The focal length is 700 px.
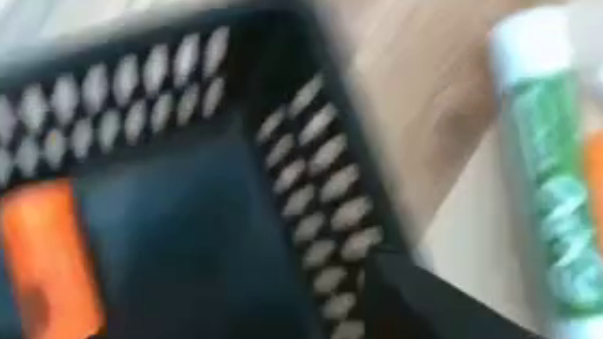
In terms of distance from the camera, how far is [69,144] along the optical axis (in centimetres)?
16.7

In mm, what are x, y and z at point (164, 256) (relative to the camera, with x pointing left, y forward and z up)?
(36, 181, -23)

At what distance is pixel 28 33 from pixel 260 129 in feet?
0.23

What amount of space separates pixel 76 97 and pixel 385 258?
8.1 cm

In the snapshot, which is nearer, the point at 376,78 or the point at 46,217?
the point at 46,217

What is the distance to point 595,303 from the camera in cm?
18.6

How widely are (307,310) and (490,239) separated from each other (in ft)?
0.18

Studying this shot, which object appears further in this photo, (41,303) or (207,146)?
(207,146)

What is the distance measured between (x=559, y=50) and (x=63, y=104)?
0.430 feet

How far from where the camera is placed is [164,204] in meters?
0.18

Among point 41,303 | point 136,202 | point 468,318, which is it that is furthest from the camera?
point 136,202

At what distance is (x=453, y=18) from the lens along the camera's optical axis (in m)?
0.21

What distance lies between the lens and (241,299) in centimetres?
18.4

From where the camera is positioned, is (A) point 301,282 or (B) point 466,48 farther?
(B) point 466,48

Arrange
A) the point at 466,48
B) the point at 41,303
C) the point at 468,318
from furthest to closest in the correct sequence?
the point at 466,48, the point at 41,303, the point at 468,318

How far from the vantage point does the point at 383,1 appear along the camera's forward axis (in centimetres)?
20.5

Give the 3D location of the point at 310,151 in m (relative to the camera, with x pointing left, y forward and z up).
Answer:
(-0.002, 0.162, 0.004)

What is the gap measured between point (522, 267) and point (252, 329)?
78 mm

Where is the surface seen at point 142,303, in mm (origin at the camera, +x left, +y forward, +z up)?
(41, 177, -35)

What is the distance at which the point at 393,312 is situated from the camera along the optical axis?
0.09 m

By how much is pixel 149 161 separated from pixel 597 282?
12.0 centimetres

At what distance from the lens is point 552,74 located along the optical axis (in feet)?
0.63

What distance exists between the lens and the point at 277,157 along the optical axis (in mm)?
180
